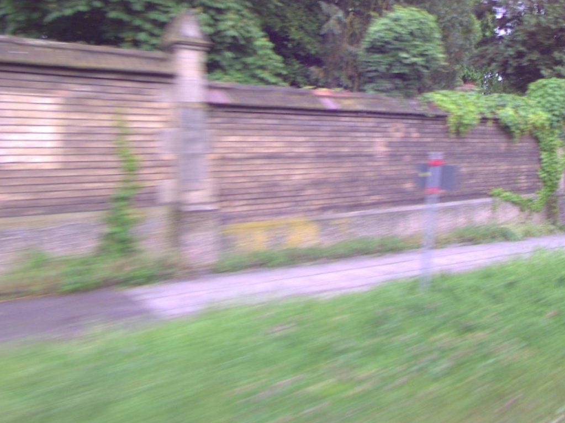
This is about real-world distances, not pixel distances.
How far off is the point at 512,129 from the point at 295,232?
5.73 m

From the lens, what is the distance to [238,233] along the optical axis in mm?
7540

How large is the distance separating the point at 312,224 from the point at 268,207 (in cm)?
79

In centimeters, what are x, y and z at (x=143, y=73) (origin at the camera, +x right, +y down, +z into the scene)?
(-168, -163, 672)

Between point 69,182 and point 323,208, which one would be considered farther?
point 323,208

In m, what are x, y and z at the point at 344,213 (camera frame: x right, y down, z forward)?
(0.98, 0.02, 8.58)

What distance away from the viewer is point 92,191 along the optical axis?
649 centimetres

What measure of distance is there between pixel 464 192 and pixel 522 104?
251 cm

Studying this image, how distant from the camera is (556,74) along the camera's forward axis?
38.1ft

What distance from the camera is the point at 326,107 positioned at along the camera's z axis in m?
8.15

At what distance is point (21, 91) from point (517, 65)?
1154 centimetres

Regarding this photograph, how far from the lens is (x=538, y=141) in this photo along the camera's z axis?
11.6 metres

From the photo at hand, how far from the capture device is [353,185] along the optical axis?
8.68 meters

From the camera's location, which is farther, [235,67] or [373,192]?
[235,67]

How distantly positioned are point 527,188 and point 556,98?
6.61ft

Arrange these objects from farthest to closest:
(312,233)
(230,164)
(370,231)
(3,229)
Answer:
(370,231) → (312,233) → (230,164) → (3,229)

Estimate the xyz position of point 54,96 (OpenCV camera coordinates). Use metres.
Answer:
(-2.49, -1.22, 6.18)

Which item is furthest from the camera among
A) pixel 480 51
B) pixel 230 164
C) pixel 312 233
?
pixel 480 51

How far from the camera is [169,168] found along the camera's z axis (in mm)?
6968

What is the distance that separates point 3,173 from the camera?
19.7 ft

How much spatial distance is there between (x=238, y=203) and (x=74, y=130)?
2.27 meters

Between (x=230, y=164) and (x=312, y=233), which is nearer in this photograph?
(x=230, y=164)

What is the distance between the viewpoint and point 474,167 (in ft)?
34.0
